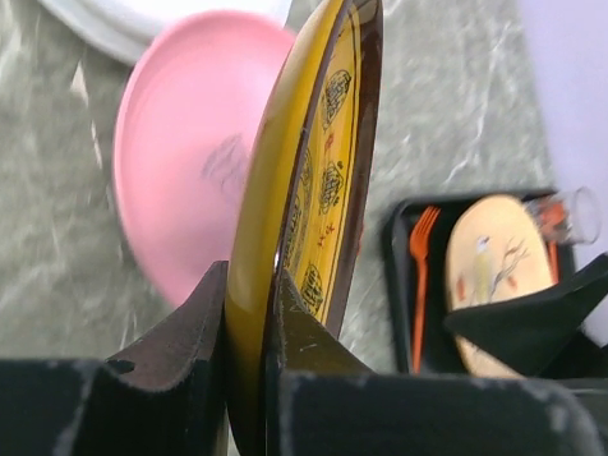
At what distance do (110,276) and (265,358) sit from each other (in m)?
0.25

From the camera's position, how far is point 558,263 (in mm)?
640

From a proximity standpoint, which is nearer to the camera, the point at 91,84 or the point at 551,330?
the point at 91,84

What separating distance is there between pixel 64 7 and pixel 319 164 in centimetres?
17.8

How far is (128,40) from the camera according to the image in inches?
10.95

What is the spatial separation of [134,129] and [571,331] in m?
0.30

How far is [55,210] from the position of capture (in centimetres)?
28.3

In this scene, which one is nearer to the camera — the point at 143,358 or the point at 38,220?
the point at 143,358

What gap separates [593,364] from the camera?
0.31 metres

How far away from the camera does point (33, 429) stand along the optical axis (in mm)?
30

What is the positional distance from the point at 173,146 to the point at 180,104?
26mm

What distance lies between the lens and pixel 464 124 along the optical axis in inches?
22.24

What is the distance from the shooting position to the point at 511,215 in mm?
561

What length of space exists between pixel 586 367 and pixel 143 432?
0.34 m

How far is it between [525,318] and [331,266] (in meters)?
0.18

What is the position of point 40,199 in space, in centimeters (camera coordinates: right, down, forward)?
(-15.2, -1.6, 27.8)

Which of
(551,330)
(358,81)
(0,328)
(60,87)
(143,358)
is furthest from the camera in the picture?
(551,330)

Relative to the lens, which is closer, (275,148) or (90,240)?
(275,148)

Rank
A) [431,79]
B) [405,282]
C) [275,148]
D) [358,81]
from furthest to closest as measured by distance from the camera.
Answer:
[431,79] > [405,282] > [358,81] > [275,148]

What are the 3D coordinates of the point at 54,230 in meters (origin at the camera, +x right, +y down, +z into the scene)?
(-0.145, 0.002, 0.282)

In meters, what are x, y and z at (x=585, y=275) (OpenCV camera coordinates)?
(0.183, 0.031, 0.335)

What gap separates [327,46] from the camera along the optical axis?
4.32 inches

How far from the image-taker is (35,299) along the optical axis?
10.69 inches
